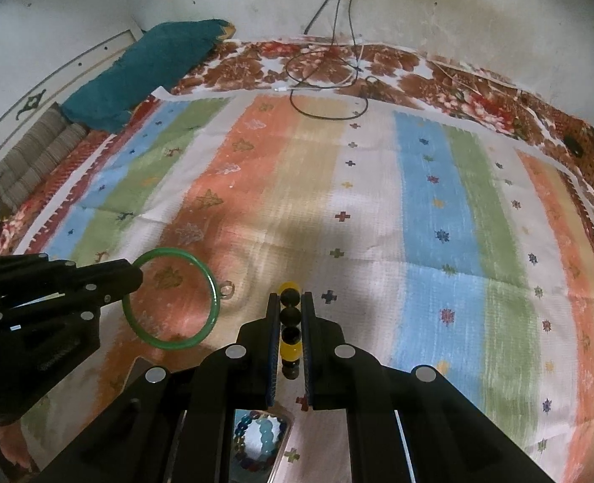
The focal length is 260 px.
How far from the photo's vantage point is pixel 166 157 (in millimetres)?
433

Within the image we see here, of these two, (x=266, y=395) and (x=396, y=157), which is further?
(x=396, y=157)

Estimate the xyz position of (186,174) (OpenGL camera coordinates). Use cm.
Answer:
(-18.4, 11.2, -39.8)

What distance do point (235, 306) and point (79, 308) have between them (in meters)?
0.19

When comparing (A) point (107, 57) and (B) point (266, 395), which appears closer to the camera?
(B) point (266, 395)

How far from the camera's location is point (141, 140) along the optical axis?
486mm

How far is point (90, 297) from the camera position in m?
0.10

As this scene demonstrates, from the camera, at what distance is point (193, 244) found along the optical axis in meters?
0.32

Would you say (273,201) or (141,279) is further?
(273,201)

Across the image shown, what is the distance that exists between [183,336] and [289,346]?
0.619ft

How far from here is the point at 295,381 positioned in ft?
0.75

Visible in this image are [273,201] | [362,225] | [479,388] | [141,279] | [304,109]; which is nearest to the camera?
[141,279]

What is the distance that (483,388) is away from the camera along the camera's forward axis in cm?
19.8

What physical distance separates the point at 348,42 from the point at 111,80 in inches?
30.17

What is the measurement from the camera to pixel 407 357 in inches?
9.11

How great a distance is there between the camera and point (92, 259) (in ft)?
1.01

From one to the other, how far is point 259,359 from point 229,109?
1.883 feet

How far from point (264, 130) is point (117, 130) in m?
0.42

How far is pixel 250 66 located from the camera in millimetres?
646

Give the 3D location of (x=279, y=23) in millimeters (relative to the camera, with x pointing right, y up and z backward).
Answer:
(-58, 768, -676)

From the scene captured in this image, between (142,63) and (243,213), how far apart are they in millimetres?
688

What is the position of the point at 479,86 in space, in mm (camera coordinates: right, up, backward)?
(568, 479, -547)

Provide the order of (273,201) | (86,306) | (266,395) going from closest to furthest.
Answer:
(266,395)
(86,306)
(273,201)
